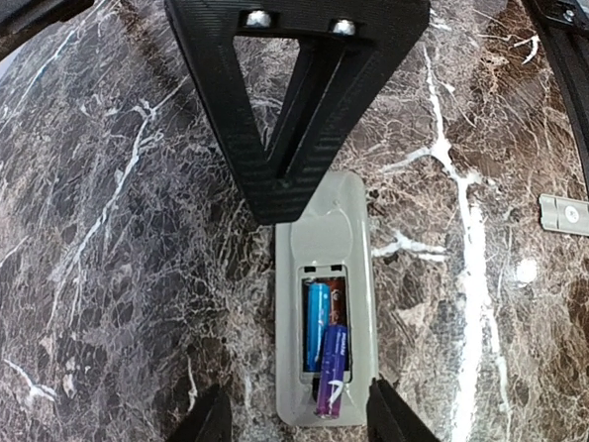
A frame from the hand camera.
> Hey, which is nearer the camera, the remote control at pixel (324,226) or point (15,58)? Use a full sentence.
In the comparison between the remote control at pixel (324,226) and point (15,58), the closer to the camera is the remote control at pixel (324,226).
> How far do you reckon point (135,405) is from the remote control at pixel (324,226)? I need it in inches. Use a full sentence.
The distance of point (135,405) from the remote control at pixel (324,226) is about 6 in.
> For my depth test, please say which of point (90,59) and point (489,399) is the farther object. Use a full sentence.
For point (90,59) versus point (489,399), the deeper object is point (90,59).
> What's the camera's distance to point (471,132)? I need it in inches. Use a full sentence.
The estimated depth of point (471,132) from the camera is 8 in.
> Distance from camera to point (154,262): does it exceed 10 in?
no
